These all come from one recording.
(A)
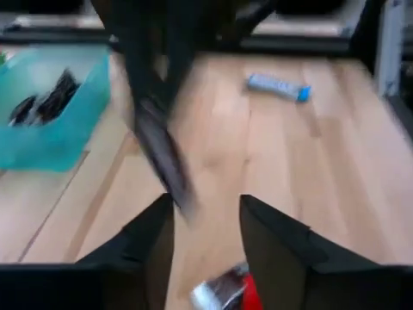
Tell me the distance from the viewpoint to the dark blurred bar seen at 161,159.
around 112 mm
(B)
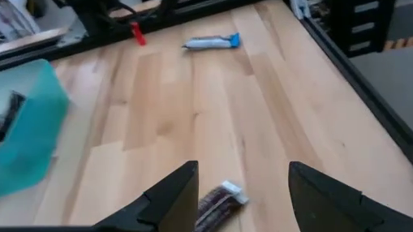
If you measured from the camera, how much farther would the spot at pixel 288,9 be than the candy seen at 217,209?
around 235 mm
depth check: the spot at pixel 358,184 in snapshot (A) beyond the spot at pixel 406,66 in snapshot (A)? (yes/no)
no
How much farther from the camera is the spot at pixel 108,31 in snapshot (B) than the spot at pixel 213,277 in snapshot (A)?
314 mm
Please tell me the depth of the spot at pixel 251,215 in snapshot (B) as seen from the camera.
around 215 mm
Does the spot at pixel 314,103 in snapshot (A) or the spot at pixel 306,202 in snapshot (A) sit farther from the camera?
the spot at pixel 314,103 in snapshot (A)
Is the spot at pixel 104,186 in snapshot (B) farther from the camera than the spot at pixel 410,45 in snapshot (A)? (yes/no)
no
